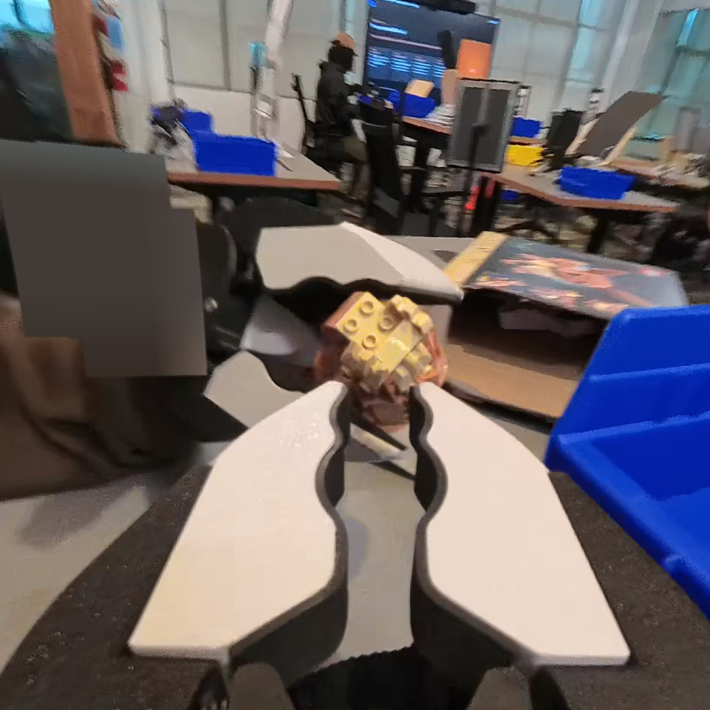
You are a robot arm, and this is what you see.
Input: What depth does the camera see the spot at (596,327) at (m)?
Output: About 0.581 metres.
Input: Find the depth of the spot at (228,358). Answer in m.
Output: About 0.217 metres from the camera.
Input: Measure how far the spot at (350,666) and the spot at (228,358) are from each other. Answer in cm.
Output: Approximately 15.6 centimetres.
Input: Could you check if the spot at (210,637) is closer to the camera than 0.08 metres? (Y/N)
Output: Y.
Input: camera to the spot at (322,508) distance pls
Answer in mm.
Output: The camera is 83 millimetres from the spot at (322,508).
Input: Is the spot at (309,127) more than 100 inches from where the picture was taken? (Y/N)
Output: Y.
